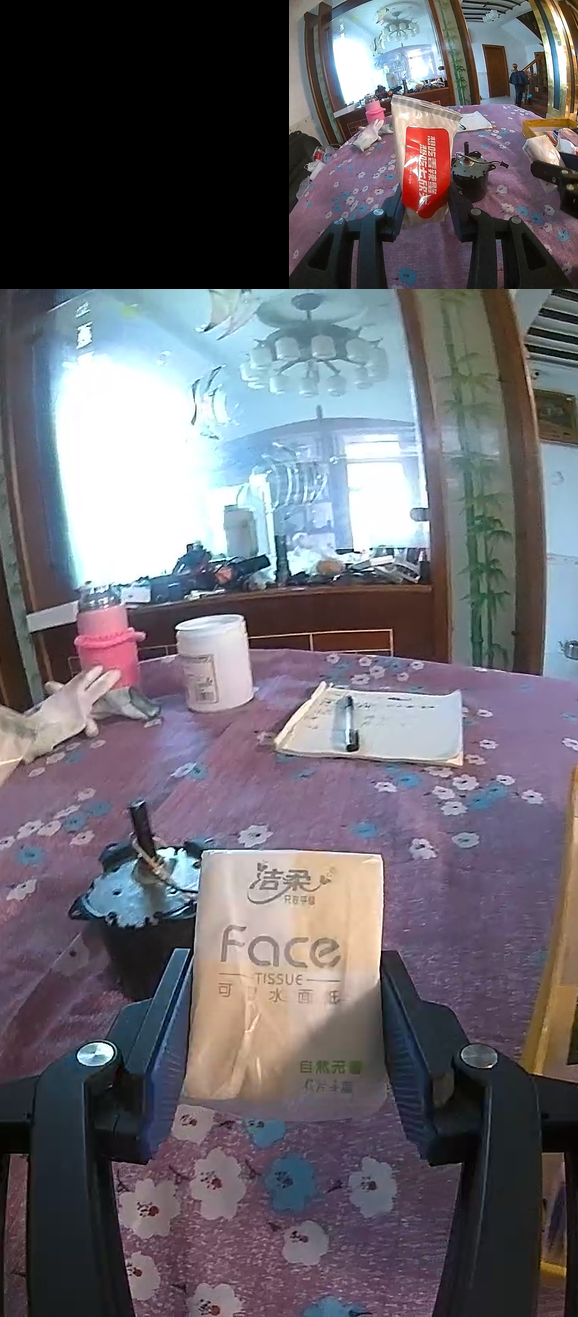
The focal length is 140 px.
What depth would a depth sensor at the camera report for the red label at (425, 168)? Approximately 10.8 cm.
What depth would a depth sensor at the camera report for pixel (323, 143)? Approximately 132.0 cm.
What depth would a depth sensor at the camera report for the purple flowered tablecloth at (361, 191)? Approximately 25.5 cm.
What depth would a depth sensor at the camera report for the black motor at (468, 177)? Approximately 17.8 cm.
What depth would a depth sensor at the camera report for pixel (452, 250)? Approximately 13.1 cm.
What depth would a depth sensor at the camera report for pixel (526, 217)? Approximately 14.4 cm.
